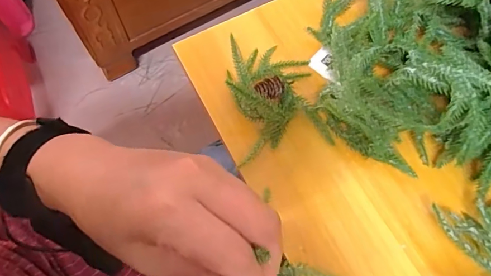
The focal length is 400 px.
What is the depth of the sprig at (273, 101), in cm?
38.7
